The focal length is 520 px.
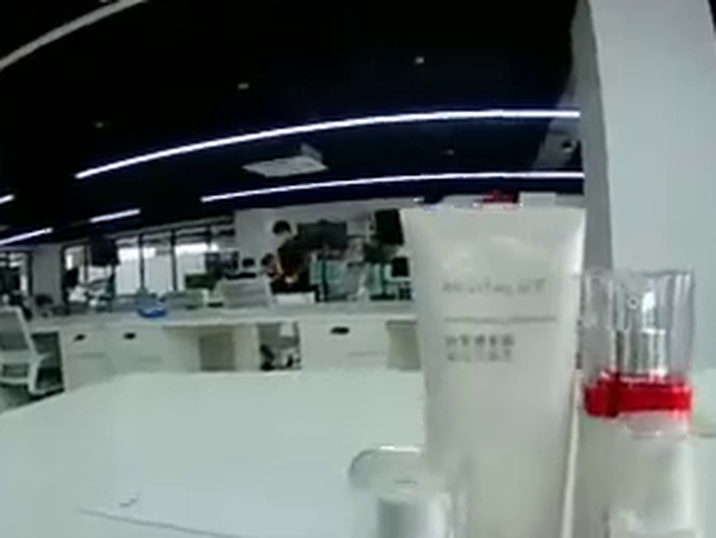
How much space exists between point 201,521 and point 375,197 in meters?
4.614

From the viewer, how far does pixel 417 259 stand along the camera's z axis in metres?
0.172

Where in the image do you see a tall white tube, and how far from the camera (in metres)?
(491, 415), 0.158 metres

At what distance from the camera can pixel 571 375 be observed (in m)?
0.158

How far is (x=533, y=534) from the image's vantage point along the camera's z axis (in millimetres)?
153

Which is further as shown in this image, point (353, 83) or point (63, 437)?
point (353, 83)

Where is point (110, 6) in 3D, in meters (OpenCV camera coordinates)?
(-1.535, -1.667, 2.663)

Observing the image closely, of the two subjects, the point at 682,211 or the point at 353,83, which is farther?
the point at 353,83

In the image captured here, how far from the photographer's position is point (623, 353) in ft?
0.503

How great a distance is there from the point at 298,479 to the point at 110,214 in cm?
509.3

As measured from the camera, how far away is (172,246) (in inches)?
188.18

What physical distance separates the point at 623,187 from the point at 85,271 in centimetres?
472.8

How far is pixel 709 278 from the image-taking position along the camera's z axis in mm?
2263

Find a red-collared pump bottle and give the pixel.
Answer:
[637,457]

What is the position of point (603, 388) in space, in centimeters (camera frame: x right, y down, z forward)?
(7.9, 3.7, 15.1)

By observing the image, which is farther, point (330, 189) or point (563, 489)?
point (330, 189)

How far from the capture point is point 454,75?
154.74 inches

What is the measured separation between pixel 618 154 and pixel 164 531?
102.31 inches

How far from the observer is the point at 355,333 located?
2302 mm
